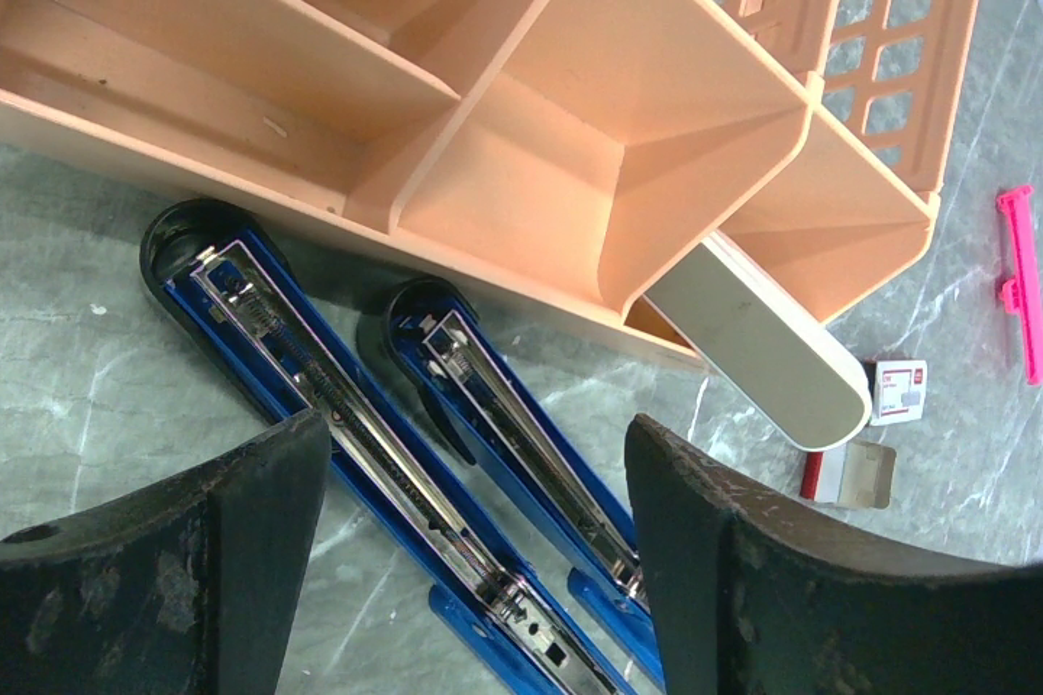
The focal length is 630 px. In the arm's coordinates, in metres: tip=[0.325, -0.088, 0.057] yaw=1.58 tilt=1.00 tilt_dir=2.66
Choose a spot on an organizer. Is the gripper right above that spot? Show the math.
Organizer: at (512, 144)
Where the gripper would land: (407, 408)
Offset right in the picture ≈ 0.027 m
Offset up in the picture ≈ 0.076 m
Picture right, in the arm's axes = (cos(yaw), sin(yaw)) = (cos(1.58), sin(1.58)) = (-0.009, 1.000)
Picture up, in the arm's axes = (-sin(yaw), cos(yaw)) = (-1.000, -0.009)
Move = offset right × picture right + offset up × picture up = 0.027 × (-0.009, 1.000) + 0.076 × (-1.000, -0.009) = (-0.076, 0.026) m
Goal = tip + move = (0.325, -0.088) + (-0.076, 0.026) = (0.249, -0.062) m
Length of the move = √((-0.076)² + 0.026²) = 0.080 m
Lined up (within 0.02 m)? 0.080 ≥ 0.02, so no
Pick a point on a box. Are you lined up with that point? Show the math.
Box: at (900, 377)
Where the gripper would land: (407, 408)
Offset right in the picture ≈ 0.333 m
Offset up in the picture ≈ -0.006 m (measured in the arm's xy plane; from this camera angle, the point appears above the landing spot)
Picture right, in the arm's axes = (cos(yaw), sin(yaw)) = (cos(1.58), sin(1.58)) = (-0.009, 1.000)
Picture up, in the arm's axes = (-sin(yaw), cos(yaw)) = (-1.000, -0.009)
Move = offset right × picture right + offset up × picture up = 0.333 × (-0.009, 1.000) + (-0.006) × (-1.000, -0.009) = (0.003, 0.333) m
Goal = tip + move = (0.325, -0.088) + (0.003, 0.333) = (0.328, 0.245) m
Length of the move = √(0.003² + 0.333²) = 0.333 m
Lined up (within 0.02 m)? 0.333 ≥ 0.02, so no
